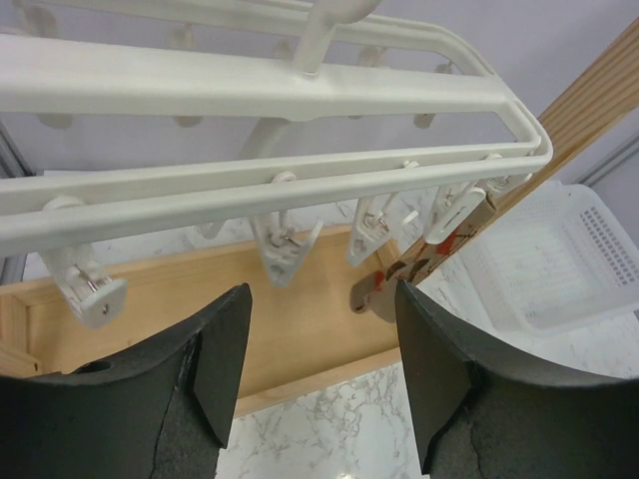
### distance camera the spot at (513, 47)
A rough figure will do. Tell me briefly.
59 centimetres, roughly.

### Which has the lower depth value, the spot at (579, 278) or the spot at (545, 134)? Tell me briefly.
Looks like the spot at (545, 134).

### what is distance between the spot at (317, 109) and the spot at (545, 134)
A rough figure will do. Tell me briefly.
My estimate is 16 centimetres.

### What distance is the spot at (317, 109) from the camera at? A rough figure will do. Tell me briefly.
Maybe 18 centimetres.

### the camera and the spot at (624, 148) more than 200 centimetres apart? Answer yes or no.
no

